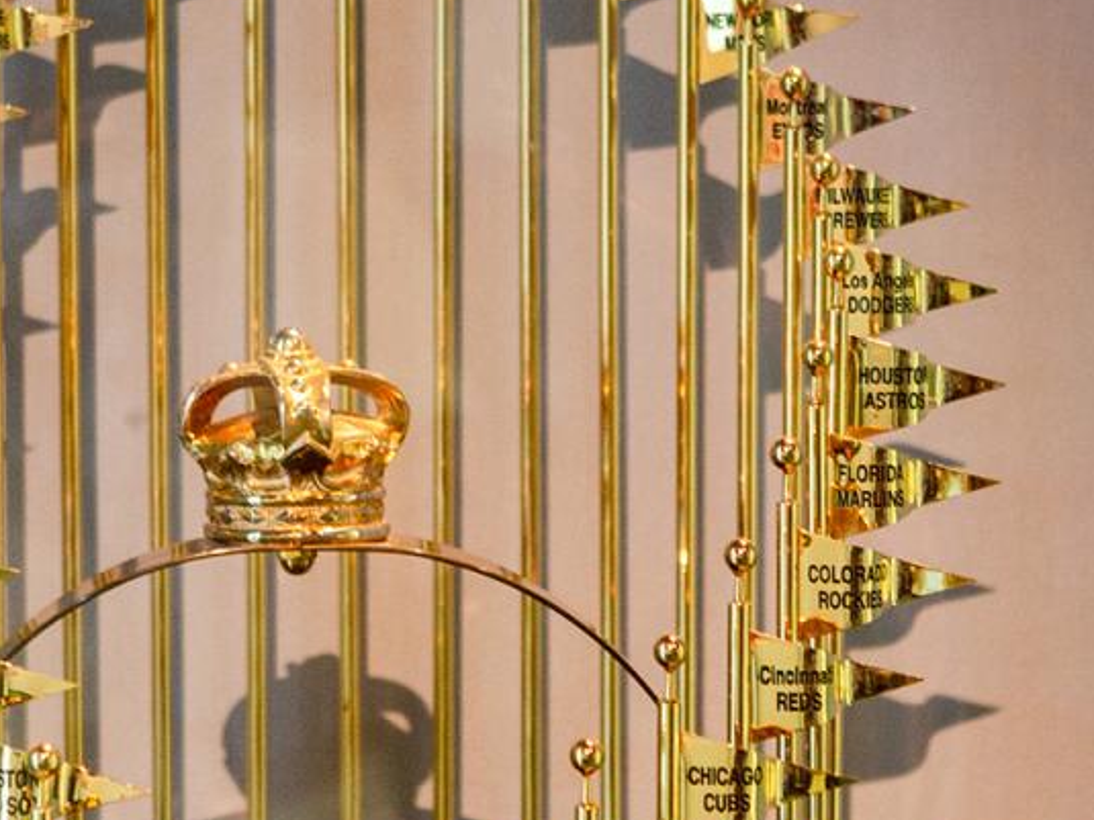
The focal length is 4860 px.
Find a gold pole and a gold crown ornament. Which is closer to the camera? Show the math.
Gold pole: at (446, 452), depth: about 148.2 cm
Gold crown ornament: at (293, 446), depth: about 133.1 cm
Compare the depths: 133.1 < 148.2
Closer: gold crown ornament
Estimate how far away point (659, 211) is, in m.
1.498
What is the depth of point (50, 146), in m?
1.492
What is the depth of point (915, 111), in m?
1.498
